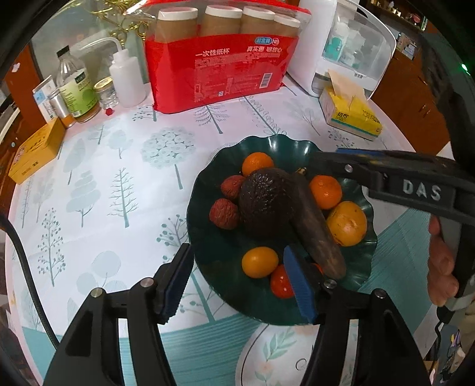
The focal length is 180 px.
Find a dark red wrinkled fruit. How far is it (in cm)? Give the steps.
Pixel: (223, 213)
Edges: (212, 205), (238, 224)
Size in the image = sqrt((238 - 212)**2 + (224 - 205)**2) = 32 px
Physical size ~ 3.1 cm
Depth = focal length * physical size / size in the image = 180 * 3.1 / 32 = 17.4 cm
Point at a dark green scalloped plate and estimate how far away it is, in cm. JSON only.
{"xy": [218, 249], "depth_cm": 17.9}
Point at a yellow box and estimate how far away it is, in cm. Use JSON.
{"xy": [355, 118], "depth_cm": 28.1}
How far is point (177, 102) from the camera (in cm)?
26.5
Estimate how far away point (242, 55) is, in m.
0.227
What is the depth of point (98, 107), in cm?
28.2
